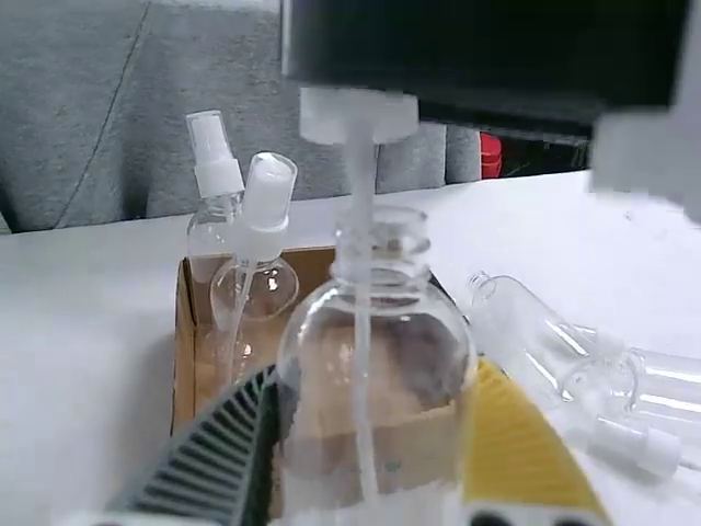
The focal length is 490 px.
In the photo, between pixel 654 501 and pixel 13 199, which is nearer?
pixel 654 501

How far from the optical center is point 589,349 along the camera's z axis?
1.103 feet

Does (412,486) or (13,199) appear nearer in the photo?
(412,486)

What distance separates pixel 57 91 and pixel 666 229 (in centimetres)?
56.5

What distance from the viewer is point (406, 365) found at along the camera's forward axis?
0.095 m

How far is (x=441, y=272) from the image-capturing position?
41.7 cm

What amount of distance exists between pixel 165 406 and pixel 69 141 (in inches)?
9.95

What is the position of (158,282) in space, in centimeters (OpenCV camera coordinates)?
(-15.1, 1.4, 38.5)

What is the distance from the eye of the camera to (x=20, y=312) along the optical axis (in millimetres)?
348

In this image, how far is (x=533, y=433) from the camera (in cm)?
9.4

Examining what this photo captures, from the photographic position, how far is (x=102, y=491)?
0.242 metres

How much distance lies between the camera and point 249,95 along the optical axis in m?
0.432

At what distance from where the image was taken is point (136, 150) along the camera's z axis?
0.429 meters

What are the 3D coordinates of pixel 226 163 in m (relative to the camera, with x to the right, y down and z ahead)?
(-0.067, -0.053, 0.264)

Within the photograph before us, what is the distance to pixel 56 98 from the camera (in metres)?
0.386

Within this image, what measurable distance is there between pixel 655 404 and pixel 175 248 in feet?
1.223

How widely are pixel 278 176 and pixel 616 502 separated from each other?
0.229 m

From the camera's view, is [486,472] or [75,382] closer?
[486,472]

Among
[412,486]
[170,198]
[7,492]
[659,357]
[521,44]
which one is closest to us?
[521,44]

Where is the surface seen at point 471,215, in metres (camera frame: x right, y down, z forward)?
(0.121, -0.049, 0.503)

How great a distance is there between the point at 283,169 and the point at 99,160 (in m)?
0.286

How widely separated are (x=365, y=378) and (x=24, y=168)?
17.13 inches

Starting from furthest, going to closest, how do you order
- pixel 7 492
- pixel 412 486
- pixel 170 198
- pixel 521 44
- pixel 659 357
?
pixel 170 198 > pixel 659 357 > pixel 7 492 > pixel 412 486 > pixel 521 44
